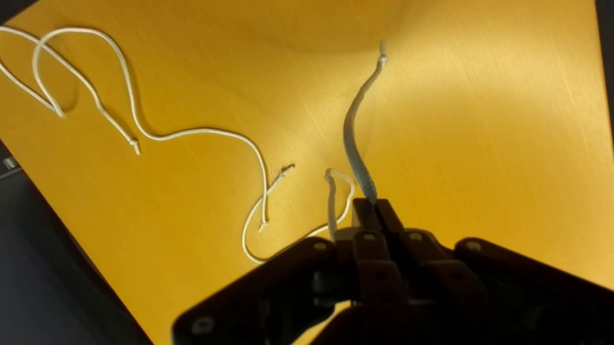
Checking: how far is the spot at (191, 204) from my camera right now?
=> Roughly 63.4 cm from the viewpoint.
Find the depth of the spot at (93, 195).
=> Roughly 66.2 cm.
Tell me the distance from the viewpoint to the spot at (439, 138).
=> Looks like 51.2 cm.
